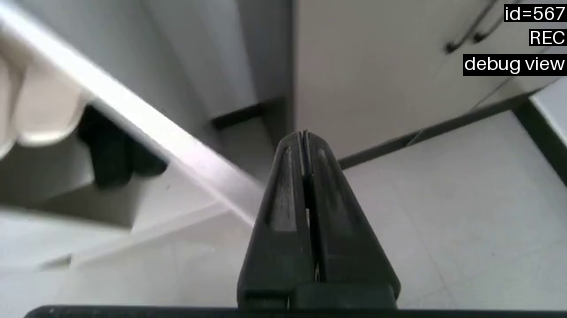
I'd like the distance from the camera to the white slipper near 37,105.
36.0 cm.
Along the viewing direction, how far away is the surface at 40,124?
35.2 cm.
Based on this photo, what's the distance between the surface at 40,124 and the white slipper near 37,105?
2.8 cm.
